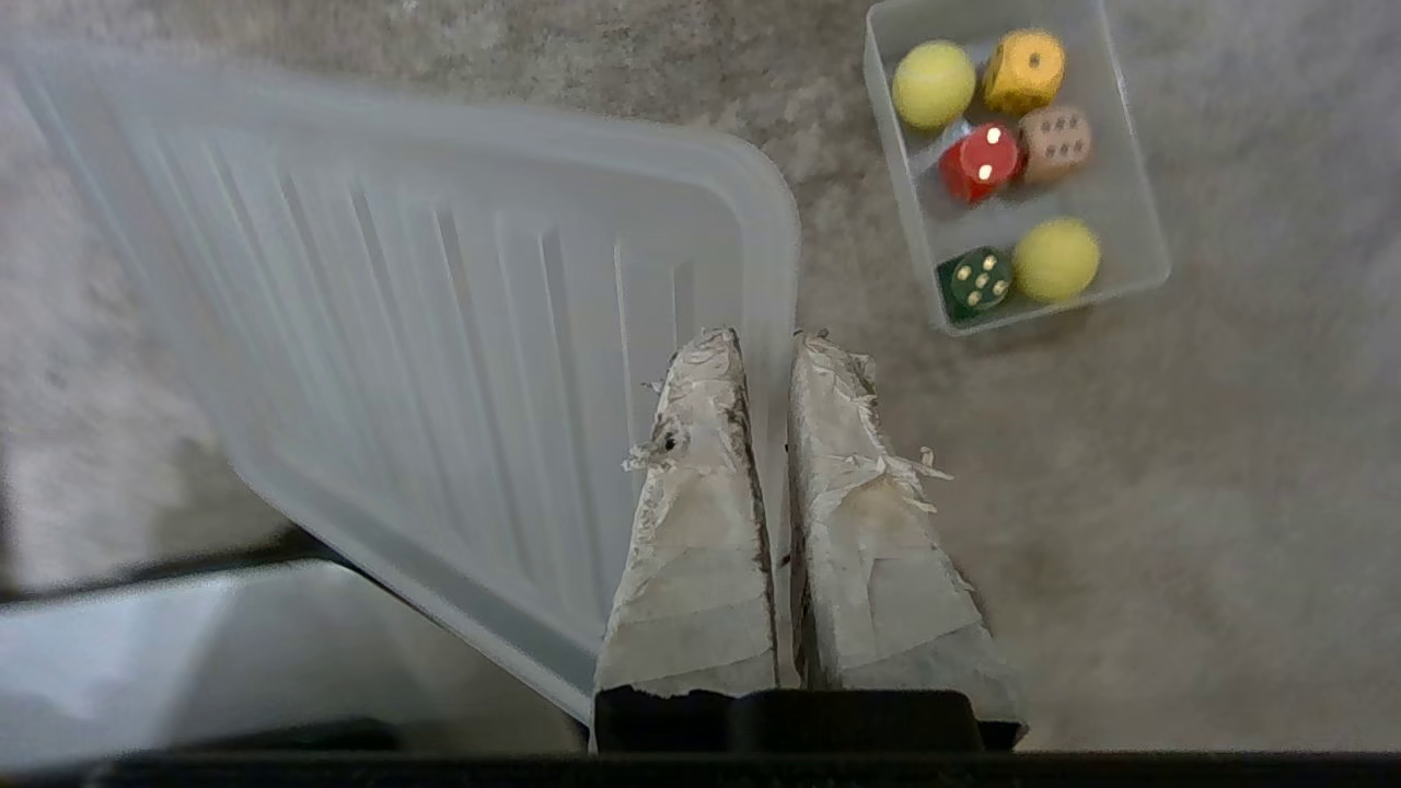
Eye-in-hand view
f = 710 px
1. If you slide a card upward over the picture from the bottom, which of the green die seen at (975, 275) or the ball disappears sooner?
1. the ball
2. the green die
2.
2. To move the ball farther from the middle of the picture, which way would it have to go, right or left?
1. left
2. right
2.
